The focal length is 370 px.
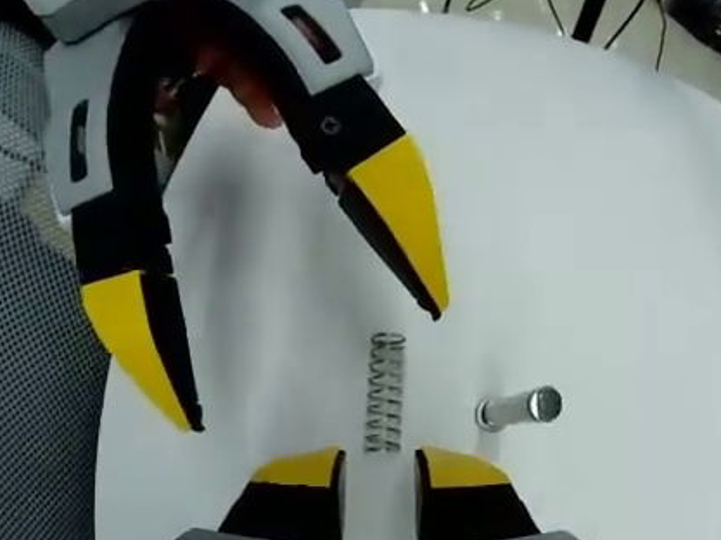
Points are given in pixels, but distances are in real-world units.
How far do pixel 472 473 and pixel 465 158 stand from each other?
0.183 m

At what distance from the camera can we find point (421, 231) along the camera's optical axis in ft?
0.311

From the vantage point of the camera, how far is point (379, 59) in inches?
10.45

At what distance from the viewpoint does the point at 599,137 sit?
224 millimetres

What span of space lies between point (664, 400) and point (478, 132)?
20.3 cm

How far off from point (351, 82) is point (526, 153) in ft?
0.557

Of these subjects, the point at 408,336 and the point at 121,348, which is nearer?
the point at 121,348

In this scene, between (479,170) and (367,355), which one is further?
(479,170)

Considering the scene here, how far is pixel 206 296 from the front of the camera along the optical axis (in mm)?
179

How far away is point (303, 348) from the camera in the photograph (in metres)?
0.165

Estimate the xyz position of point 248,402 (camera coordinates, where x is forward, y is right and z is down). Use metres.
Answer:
(0.155, -0.052, 0.060)

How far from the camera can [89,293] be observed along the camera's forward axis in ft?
0.256

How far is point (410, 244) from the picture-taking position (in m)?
0.094

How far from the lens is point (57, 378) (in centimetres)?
15.1

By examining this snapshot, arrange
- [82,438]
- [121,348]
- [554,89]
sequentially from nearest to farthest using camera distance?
[121,348], [82,438], [554,89]

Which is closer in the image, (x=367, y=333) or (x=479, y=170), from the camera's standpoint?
(x=367, y=333)

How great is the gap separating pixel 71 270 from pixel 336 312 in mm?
167

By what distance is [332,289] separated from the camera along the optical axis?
0.178m

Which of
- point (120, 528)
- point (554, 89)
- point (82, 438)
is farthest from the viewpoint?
point (554, 89)

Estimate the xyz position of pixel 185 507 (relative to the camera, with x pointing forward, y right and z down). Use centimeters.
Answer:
(13.1, -8.4, 11.1)

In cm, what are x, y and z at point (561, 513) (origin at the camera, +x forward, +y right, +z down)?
(12.3, 9.3, 11.1)

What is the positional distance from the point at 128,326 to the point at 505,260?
170 mm
